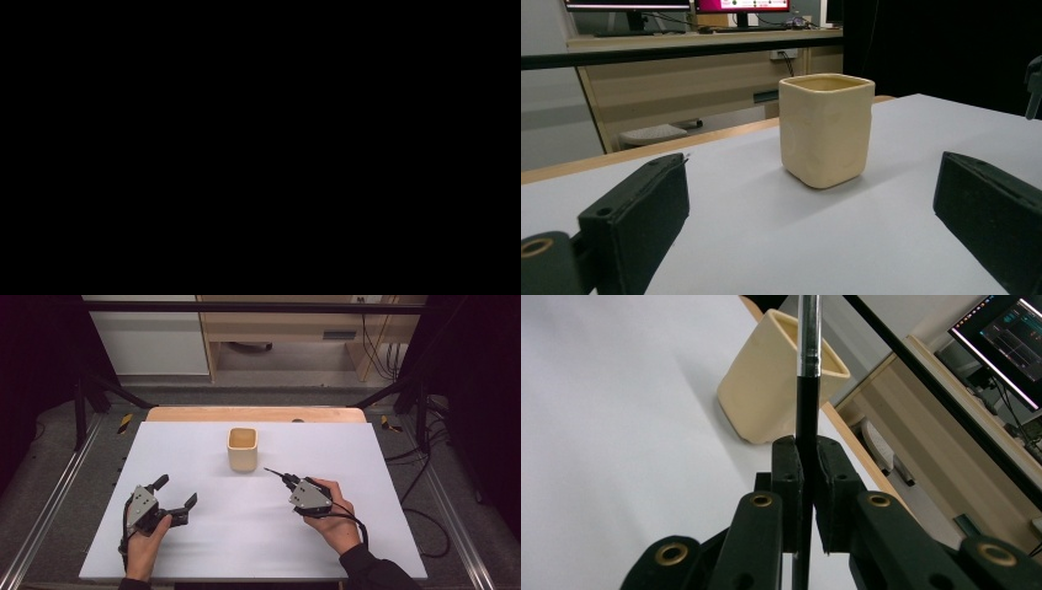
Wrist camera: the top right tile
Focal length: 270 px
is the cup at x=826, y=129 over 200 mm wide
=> no
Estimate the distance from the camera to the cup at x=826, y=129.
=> 255 mm
